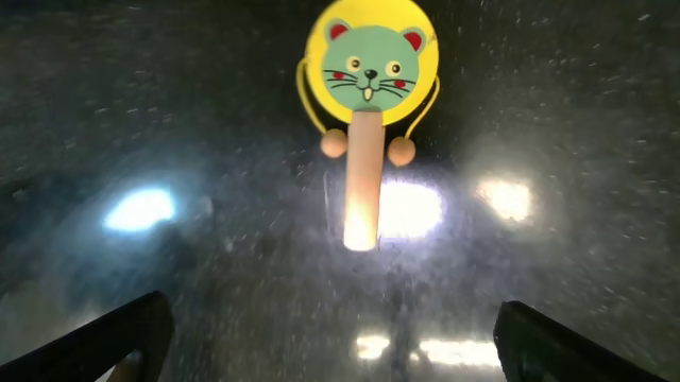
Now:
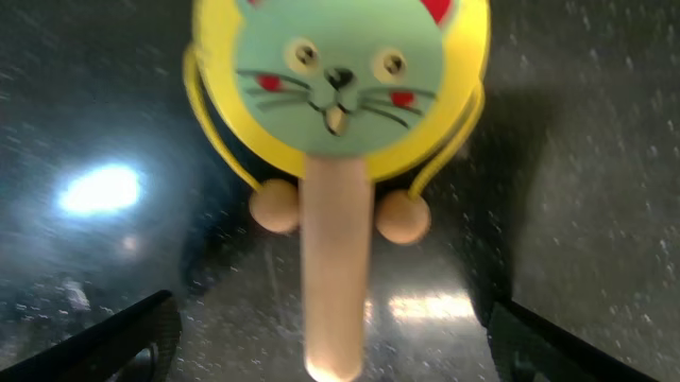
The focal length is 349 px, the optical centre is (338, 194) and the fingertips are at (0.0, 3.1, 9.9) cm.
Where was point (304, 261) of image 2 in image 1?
[347, 172]
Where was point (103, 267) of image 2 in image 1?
[226, 187]
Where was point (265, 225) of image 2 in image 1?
[327, 153]
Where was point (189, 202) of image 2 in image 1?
[285, 144]
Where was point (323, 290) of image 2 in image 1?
[357, 186]
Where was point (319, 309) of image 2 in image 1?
[354, 198]
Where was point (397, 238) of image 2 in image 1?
[398, 161]
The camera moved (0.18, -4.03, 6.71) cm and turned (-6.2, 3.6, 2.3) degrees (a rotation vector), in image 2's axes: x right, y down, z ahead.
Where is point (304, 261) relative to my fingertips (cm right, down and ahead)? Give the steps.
In image 1: (347, 172)
Lens distortion: small
Without the rotation = (347, 172) rotated by (6.2, -3.6, -2.3) degrees = (323, 134)
Disparity in y = 134 - 261 = -127 px
Pixels from centre = 134 - 194 = -60 px
Depth = (focal length * move down - pixels from centre * move ahead) / disparity = (349 * (-4.03) - (-60) * 6.71) / (-127) = (-1406.47 - (-402.6)) / (-127) = -1003.87 / (-127) = 7.9 cm
Right of the camera = (x - centre x) * depth / focal length = (304 - 338) * 7.9 / 349 = -0.8 cm
Down from the camera = (y - centre y) * depth / focal length = (261 - 194) * 7.9 / 349 = 1.5 cm
Offset = (right, down, depth) - fingertips = (-0.8, 1.5, 7.9) - (0.0, 3.1, 9.9) = (-0.8, -1.6, -2.0) cm
Between the fingers? no
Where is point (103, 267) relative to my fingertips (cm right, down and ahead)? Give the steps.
In image 1: (226, 187)
Lens distortion: small
Without the rotation = (226, 187) rotated by (6.2, -3.6, -2.3) degrees = (199, 154)
Disparity in y = 154 - 267 = -113 px
Pixels from centre = 154 - 194 = -40 px
Depth = (focal length * move down - pixels from centre * move ahead) / disparity = (349 * (-4.03) - (-40) * 6.71) / (-113) = (-1406.47 - (-268.4)) / (-113) = -1138.07 / (-113) = 10.1 cm
Right of the camera = (x - centre x) * depth / focal length = (103 - 338) * 10.1 / 349 = -6.8 cm
Down from the camera = (y - centre y) * depth / focal length = (267 - 194) * 10.1 / 349 = 2.1 cm
Offset = (right, down, depth) - fingertips = (-6.8, 2.1, 10.1) - (0.0, 3.1, 9.9) = (-6.8, -1.0, 0.2) cm
Between the fingers? no
